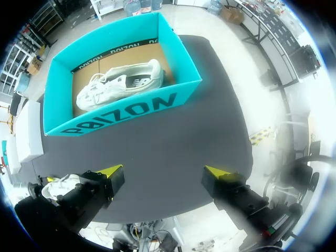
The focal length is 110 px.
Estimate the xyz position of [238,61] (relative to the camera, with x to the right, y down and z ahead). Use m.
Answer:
(1.167, -1.033, 1.232)

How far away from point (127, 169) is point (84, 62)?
44.2 cm

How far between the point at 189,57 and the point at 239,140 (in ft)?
1.10

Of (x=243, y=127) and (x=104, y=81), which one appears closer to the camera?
(x=104, y=81)

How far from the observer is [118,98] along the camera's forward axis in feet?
0.86

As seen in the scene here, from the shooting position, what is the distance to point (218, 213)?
105.3 cm

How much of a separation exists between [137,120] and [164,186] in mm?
223

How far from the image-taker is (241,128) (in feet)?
1.13

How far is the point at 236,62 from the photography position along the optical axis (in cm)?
122.7

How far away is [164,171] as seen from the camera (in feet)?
1.06

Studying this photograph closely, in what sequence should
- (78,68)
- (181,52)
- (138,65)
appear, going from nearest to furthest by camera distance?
(181,52) → (138,65) → (78,68)

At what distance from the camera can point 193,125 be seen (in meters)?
0.34

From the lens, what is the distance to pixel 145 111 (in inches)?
11.62

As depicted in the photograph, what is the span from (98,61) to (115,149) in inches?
13.92

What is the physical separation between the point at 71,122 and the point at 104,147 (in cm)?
16.6

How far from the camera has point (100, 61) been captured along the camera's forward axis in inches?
13.05

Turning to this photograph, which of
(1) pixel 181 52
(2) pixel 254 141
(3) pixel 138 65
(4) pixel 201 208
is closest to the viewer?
(1) pixel 181 52

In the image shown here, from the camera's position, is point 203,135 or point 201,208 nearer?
point 203,135

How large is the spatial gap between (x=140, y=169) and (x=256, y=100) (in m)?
1.78

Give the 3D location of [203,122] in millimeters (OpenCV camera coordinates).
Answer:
(125, -14, 339)

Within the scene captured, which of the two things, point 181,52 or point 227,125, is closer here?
point 181,52

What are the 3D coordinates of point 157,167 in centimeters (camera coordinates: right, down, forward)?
(-2.3, 12.4, 32.2)

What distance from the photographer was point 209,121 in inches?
13.38
